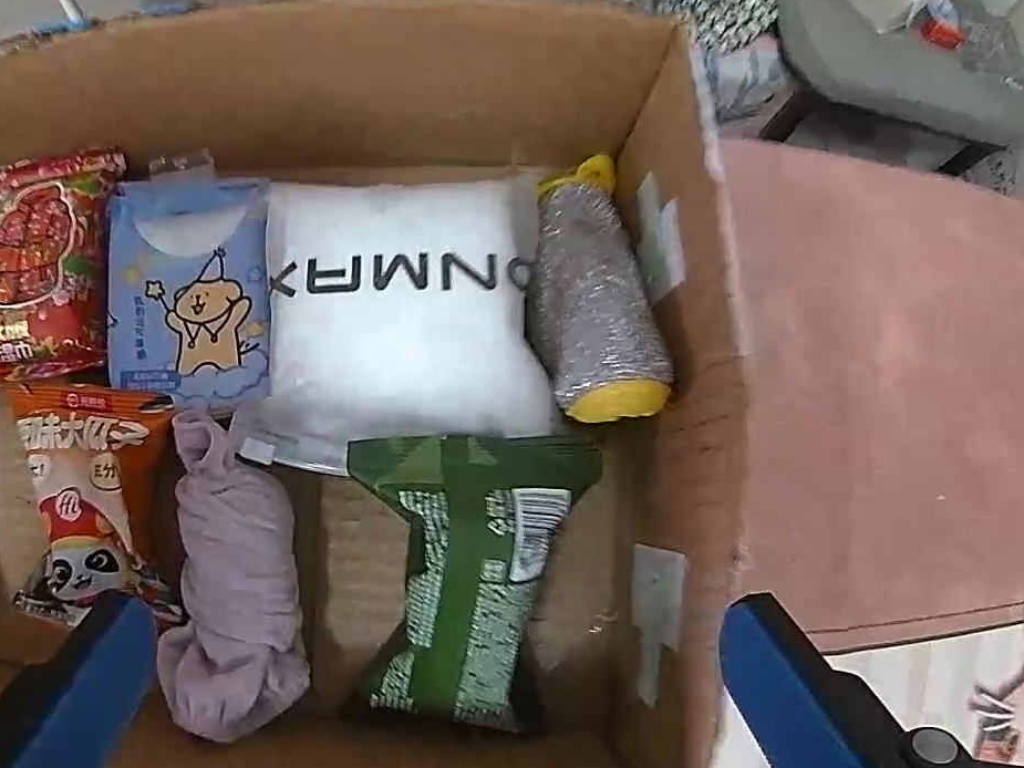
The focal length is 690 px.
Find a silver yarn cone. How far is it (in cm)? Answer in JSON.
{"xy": [591, 305], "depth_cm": 21.2}
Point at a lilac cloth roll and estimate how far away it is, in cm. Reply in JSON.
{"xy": [231, 593], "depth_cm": 22.5}
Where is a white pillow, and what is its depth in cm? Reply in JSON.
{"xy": [409, 305], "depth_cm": 21.5}
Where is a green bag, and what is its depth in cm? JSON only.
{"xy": [475, 582], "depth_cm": 19.9}
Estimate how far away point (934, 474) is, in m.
0.27
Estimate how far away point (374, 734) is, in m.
0.23
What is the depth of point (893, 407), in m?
0.27
